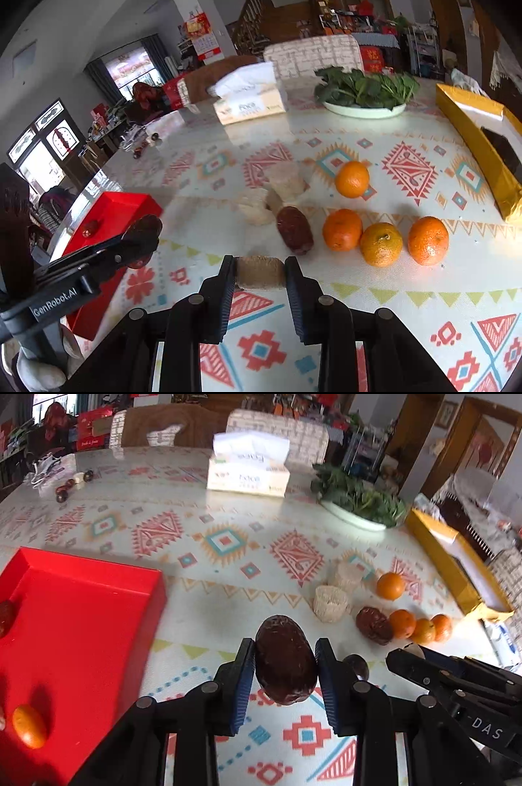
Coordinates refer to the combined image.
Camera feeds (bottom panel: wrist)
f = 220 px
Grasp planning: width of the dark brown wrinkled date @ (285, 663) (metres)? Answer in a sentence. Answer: The estimated width of the dark brown wrinkled date @ (285, 663) is 0.032 metres.
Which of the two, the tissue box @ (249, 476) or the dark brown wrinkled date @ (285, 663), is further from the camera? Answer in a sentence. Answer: In terms of distance to the camera, between the tissue box @ (249, 476) and the dark brown wrinkled date @ (285, 663) the larger belongs to the tissue box.
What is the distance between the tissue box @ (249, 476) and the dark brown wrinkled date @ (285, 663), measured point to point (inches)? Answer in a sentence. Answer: The tissue box @ (249, 476) and the dark brown wrinkled date @ (285, 663) sit about 12.8 inches from each other.
